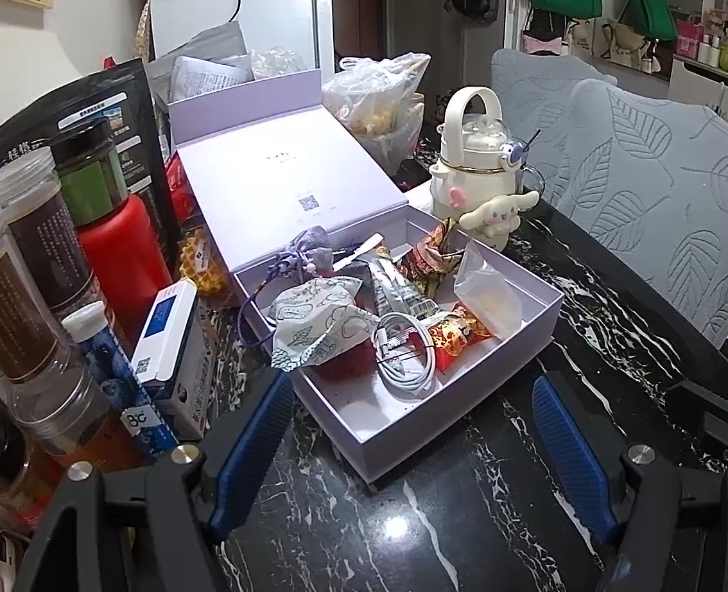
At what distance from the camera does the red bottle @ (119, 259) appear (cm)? 28.9 cm
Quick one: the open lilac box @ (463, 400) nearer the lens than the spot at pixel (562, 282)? yes
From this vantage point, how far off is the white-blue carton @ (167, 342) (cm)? 27.3 cm
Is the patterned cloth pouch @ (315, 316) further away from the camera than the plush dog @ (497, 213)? no
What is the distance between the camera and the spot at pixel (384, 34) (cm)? 329.5 cm
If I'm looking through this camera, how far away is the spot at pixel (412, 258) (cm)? 39.4 cm
